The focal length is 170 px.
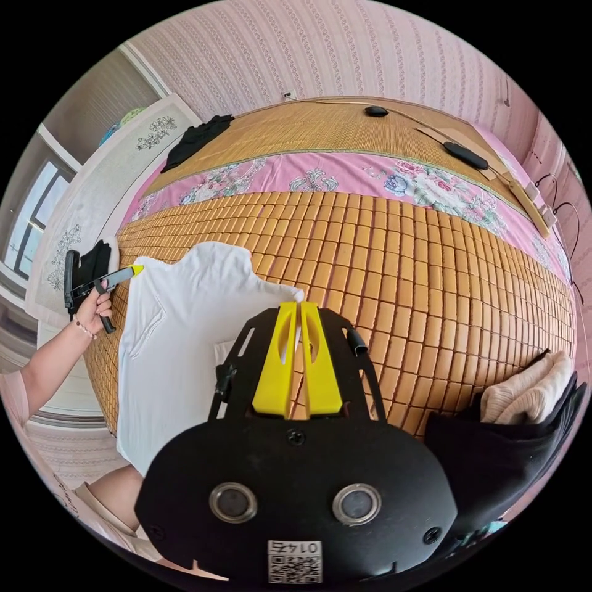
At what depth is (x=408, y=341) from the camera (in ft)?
0.592

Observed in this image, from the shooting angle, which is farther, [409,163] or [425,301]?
[409,163]

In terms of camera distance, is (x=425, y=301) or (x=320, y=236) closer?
(x=425, y=301)

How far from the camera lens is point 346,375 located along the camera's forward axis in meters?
0.068

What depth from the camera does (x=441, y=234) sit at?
0.672ft

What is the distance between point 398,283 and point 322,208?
0.176 m

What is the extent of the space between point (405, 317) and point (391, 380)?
0.079 meters

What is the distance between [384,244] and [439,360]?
0.174 meters

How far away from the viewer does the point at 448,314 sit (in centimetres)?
17.4

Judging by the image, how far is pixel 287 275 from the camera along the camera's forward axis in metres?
0.246

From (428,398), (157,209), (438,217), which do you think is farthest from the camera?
(157,209)

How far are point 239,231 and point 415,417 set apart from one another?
1.312 feet

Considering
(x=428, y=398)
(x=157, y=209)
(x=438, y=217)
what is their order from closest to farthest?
(x=428, y=398), (x=438, y=217), (x=157, y=209)

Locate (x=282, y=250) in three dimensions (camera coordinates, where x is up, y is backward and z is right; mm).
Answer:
(79, -262, -24)

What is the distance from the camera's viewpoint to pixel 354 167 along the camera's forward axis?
0.944ft

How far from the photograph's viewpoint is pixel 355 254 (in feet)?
0.754

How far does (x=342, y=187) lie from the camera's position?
0.904 feet

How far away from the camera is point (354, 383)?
6.4cm

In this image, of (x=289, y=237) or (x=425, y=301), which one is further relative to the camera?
(x=289, y=237)

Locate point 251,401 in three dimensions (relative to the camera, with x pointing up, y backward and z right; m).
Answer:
(-0.038, -0.058, -0.018)

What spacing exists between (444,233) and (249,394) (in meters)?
0.326

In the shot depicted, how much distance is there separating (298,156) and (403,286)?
39.5 centimetres

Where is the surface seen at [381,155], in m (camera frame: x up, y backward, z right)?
(0.338, -0.286, 0.196)
